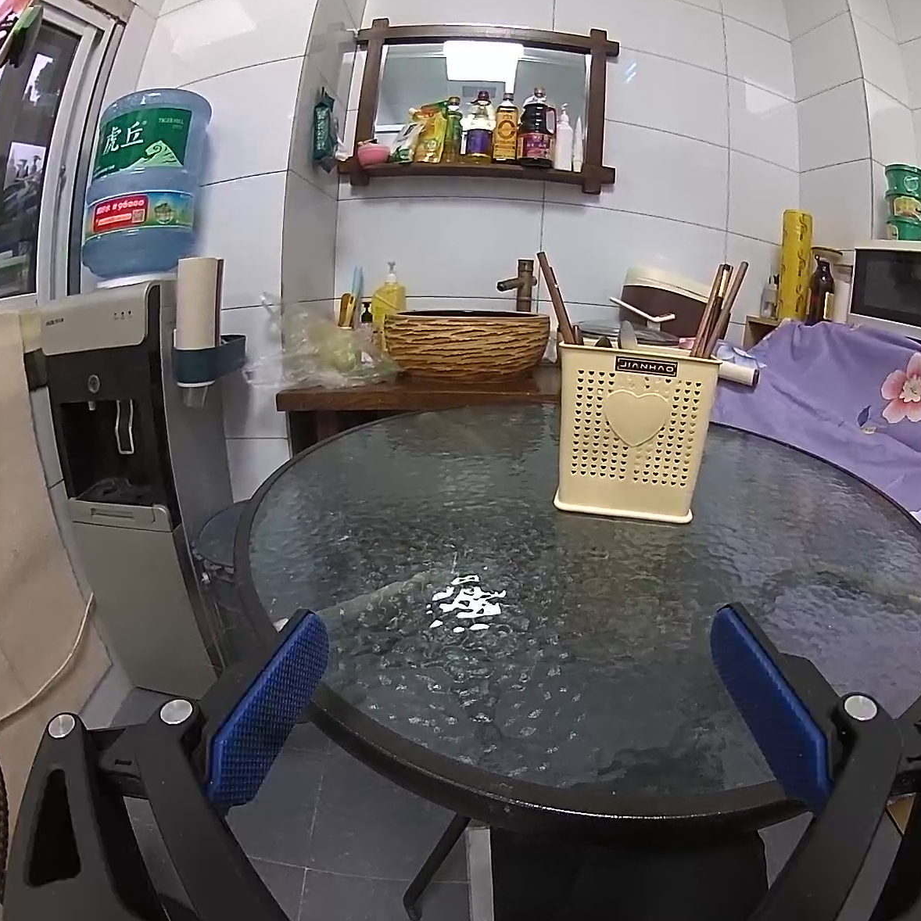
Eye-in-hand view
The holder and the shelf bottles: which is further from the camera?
I think the shelf bottles.

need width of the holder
Around 131 mm, I'd say.

